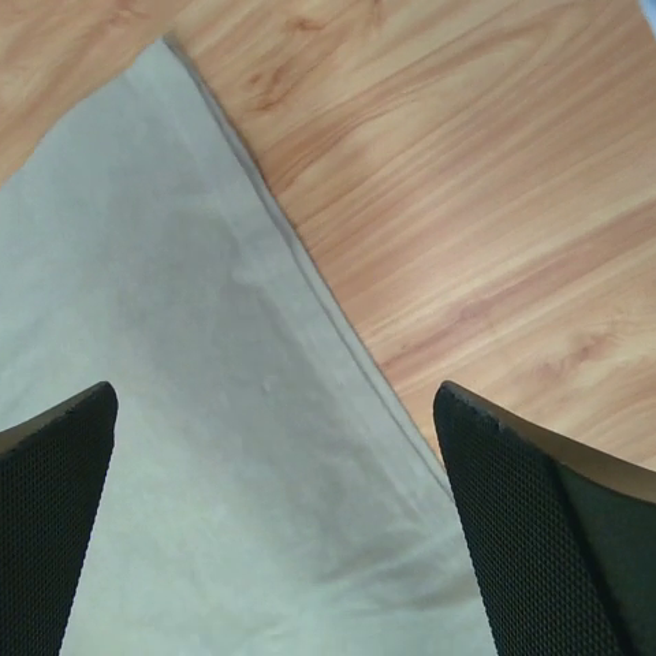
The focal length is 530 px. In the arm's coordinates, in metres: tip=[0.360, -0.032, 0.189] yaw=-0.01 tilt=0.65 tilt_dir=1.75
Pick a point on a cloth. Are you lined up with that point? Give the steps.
Cloth: at (278, 518)
Where the gripper would land if lowered straight down: (319, 295)
Error right in the picture: about -0.025 m
Error up in the picture: about -0.152 m
Picture right, in the arm's axes = (cos(yaw), sin(yaw)) = (cos(-0.01), sin(-0.01)) = (1.000, -0.010)
Picture up, in the arm's axes = (-sin(yaw), cos(yaw)) = (0.010, 1.000)
Move = error right * picture right + error up * picture up = -0.025 * (1.000, -0.010) + (-0.152) * (0.010, 1.000) = (-0.027, -0.152) m
New position = tip + move = (0.360, -0.032) + (-0.027, -0.152) = (0.333, -0.184) m
Distance to move = sqrt((-0.027)^2 + (-0.152)^2) = 0.154 m
Lined up (within 0.02 m)? 0.154 >= 0.02, so no
